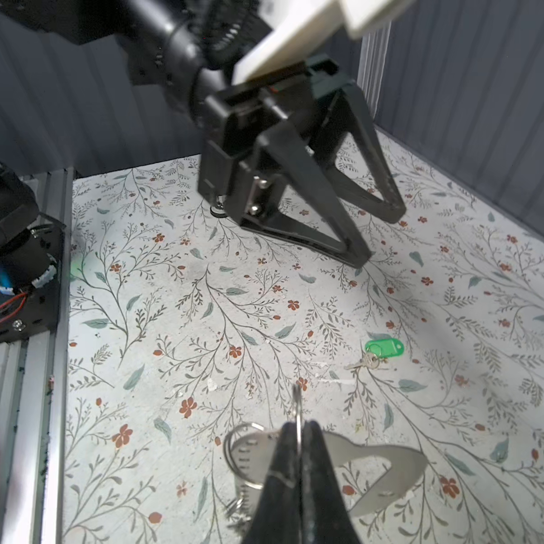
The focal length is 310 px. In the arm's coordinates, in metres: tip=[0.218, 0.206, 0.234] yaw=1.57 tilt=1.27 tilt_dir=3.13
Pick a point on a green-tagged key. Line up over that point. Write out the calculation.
Green-tagged key: at (382, 349)
Spot straight below the gripper: (285, 542)
Error right in the image ≈ 0.112 m
Error up in the image ≈ 0.168 m
Image right, in the arm's axes = (cos(yaw), sin(yaw)) = (cos(1.57), sin(1.57)) = (0.001, 1.000)
Image up, in the arm's axes = (-sin(yaw), cos(yaw)) = (-1.000, 0.001)
Move = error right · image right + error up · image up = 0.112 · (0.001, 1.000) + 0.168 · (-1.000, 0.001) = (-0.168, 0.112) m
Target = tip + move = (0.218, 0.206) + (-0.168, 0.112) = (0.050, 0.318) m
Length of the move = √((-0.168)² + 0.112²) = 0.202 m
Lined up before the move (within 0.02 m)? 0.202 ≥ 0.02, so no
